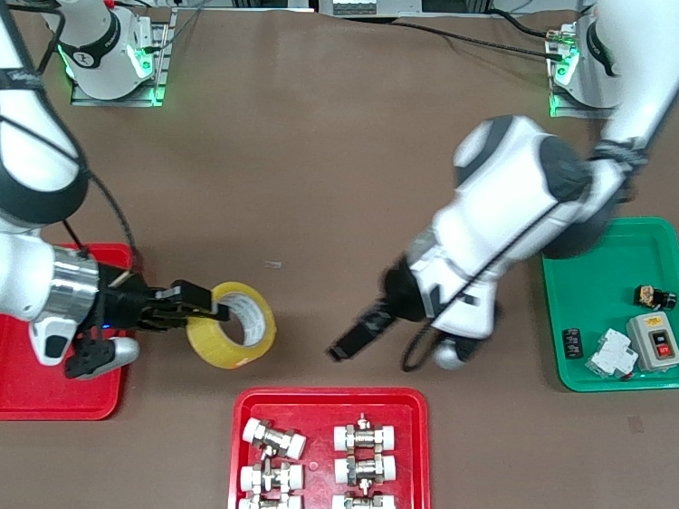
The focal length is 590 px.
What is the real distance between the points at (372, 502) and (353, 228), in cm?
51.8
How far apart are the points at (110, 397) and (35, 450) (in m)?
0.158
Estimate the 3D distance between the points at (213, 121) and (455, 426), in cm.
79.7
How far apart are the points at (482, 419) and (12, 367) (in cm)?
85.7
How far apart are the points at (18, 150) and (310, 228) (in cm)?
68.3
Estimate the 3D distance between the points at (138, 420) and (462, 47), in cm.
103.3
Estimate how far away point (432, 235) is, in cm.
59.5
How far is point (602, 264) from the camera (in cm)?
114.2
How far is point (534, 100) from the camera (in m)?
1.265
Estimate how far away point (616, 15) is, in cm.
59.5
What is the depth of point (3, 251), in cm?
58.7
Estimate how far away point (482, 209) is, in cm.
54.3
